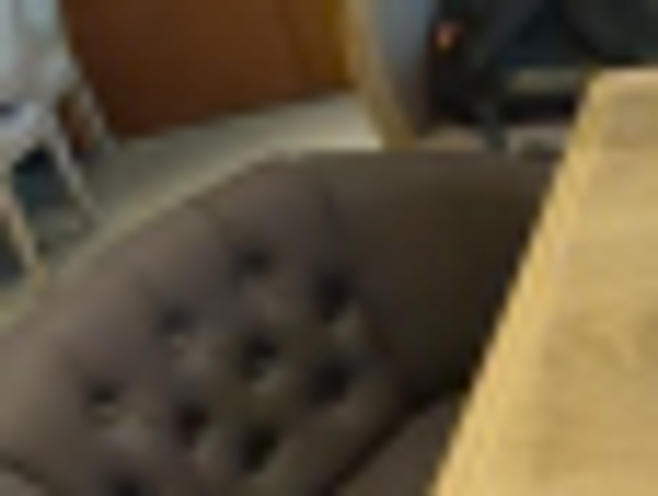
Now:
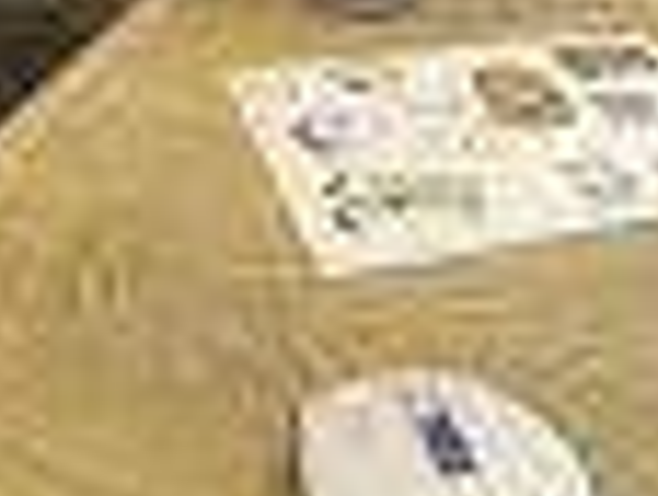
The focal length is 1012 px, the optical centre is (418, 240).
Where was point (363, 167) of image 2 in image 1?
out of view
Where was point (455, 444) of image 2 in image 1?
out of view
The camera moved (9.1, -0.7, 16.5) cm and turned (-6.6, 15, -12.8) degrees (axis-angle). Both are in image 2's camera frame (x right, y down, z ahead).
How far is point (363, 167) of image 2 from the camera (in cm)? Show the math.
Same point in image 1: out of view, so can't triangulate
Depth by eye ≈ 38.7 cm
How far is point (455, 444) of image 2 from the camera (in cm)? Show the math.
Same point in image 1: out of view, so can't triangulate
Depth by eye ≈ 22.4 cm
